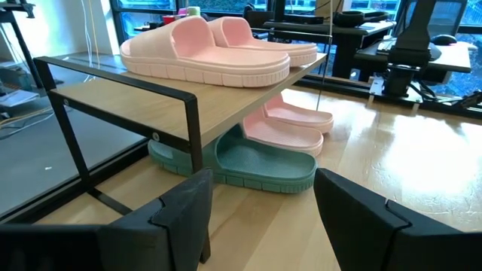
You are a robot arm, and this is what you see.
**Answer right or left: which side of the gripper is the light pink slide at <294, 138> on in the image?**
Right.

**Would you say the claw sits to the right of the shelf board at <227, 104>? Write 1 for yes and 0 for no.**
1

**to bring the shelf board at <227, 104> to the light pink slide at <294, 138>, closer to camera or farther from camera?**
Farther.

